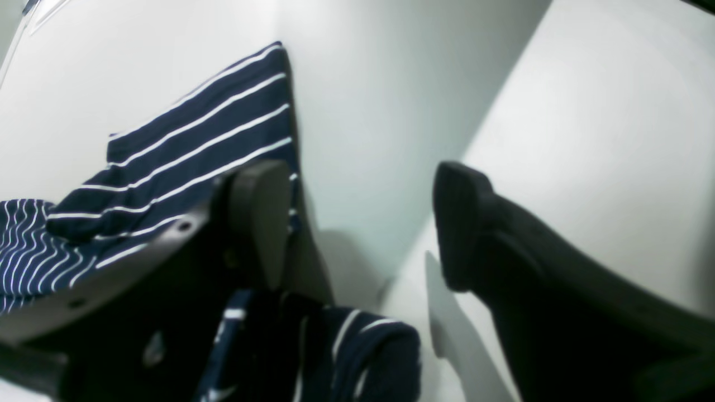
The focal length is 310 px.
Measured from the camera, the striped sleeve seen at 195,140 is 23.5 centimeters away.
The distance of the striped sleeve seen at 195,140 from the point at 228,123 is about 3.2 centimeters.
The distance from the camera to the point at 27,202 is 30.2 centimeters.
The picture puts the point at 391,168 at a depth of 17.8 centimeters.
